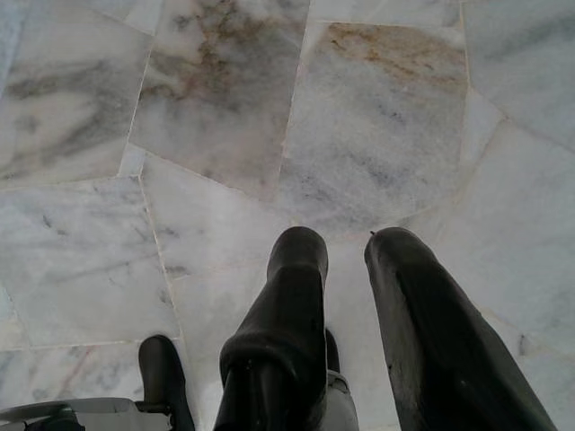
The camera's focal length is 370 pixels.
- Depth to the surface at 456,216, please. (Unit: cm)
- Depth: 63.1 centimetres.
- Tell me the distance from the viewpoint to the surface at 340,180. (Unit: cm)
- The depth is 65.3 centimetres.
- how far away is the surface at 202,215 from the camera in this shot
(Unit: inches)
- Roughly 26.2 inches.
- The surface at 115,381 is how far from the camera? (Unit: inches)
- Maybe 25.2 inches.
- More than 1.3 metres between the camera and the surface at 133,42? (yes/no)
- no
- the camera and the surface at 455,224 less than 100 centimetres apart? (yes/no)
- yes
